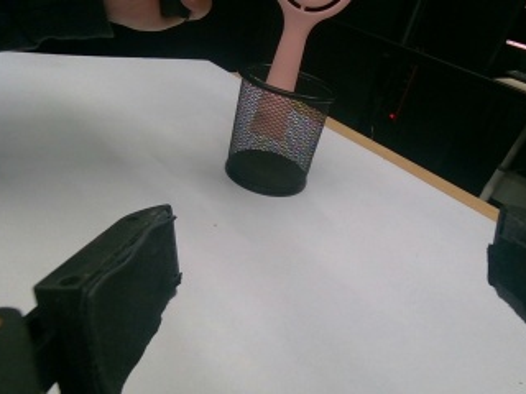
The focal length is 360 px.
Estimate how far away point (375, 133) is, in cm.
191.9
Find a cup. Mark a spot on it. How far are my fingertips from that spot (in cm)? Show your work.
Where the fingertips would meet: pixel (331, 217), depth ≈ 11.2 cm
Cup: pixel (281, 115), depth ≈ 29.6 cm
Ahead = object depth - fingertip depth = 29.6 - 11.2 = 18.4 cm
Right of the fingertips ≈ -2.6 cm
Down from the fingertips ≈ -7.4 cm
Distance = √(ahead² + right² + down²) = √(18.4² + (-2.6)² + (-7.4)²) = 20.0 cm
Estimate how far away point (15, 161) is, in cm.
27.7
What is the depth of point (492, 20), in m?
1.403
